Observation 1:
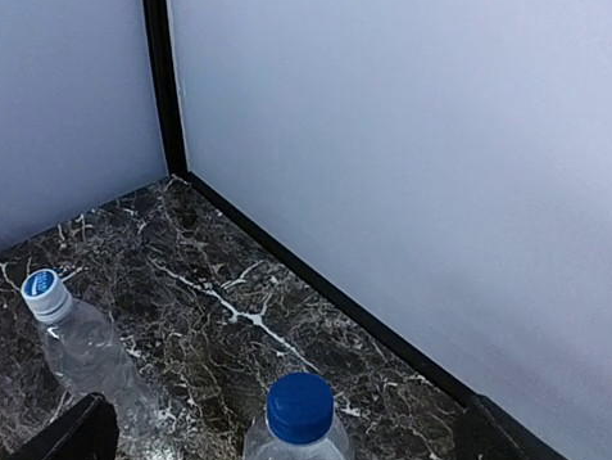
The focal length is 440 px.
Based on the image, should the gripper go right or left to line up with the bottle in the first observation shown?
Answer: Left.
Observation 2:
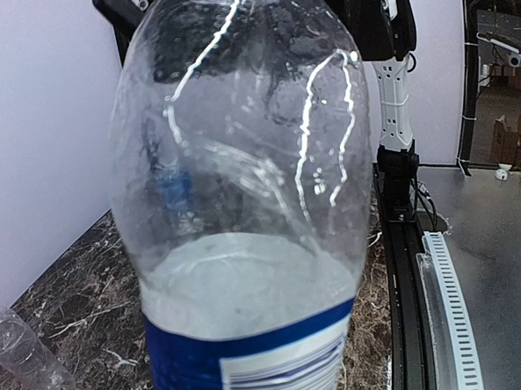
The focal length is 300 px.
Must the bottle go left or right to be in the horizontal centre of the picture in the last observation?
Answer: Right.
